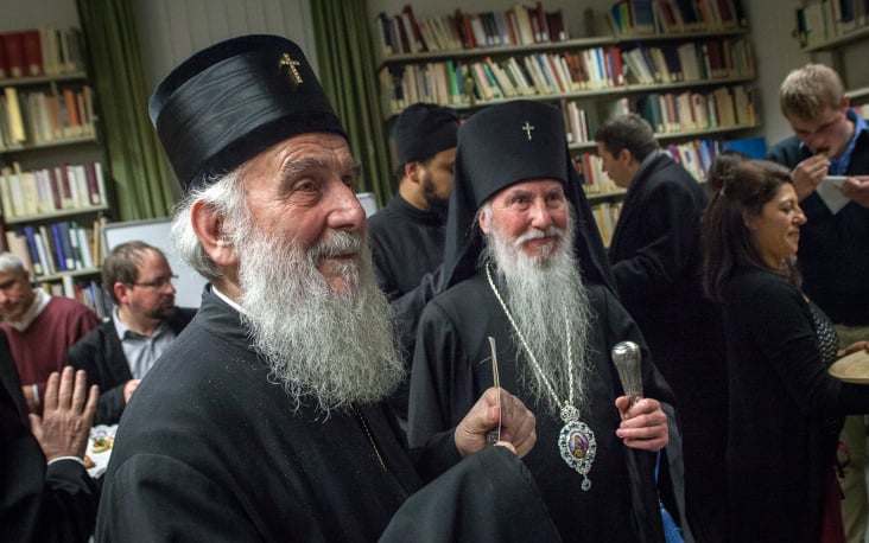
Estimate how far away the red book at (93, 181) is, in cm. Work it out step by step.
Edge pixels: (89, 163), (94, 205)
Physical size ≈ 32.1 cm
Size in the image = √((94 − 89)² + (205 − 163)²) = 42 px
Focal length ≈ 750 px
Distance from the camera = focal length × physical size ÷ size in the image = 750 × 32.1 ÷ 42 = 573.2 cm
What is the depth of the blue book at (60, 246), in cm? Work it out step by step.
Edge pixels: (58, 223), (66, 270)
Physical size ≈ 36.4 cm
Size in the image = √((66 − 58)² + (270 − 223)²) = 48 px
Distance from the camera = focal length × physical size ÷ size in the image = 750 × 36.4 ÷ 48 = 568.8 cm
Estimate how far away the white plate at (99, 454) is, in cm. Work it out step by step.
Edge pixels: (105, 425), (93, 477)
Physical size ≈ 20.6 cm
Size in the image = √((105 − 93)² + (477 − 425)²) = 53 px
Distance from the camera = focal length × physical size ÷ size in the image = 750 × 20.6 ÷ 53 = 291.5 cm
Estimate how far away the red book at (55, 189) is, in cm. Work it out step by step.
Edge pixels: (51, 168), (57, 209)
Physical size ≈ 30.9 cm
Size in the image = √((57 − 51)² + (209 − 168)²) = 41 px
Distance from the camera = focal length × physical size ÷ size in the image = 750 × 30.9 ÷ 41 = 565.2 cm
